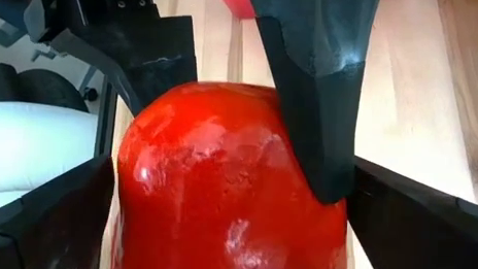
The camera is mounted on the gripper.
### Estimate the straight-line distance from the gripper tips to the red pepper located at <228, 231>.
25 millimetres

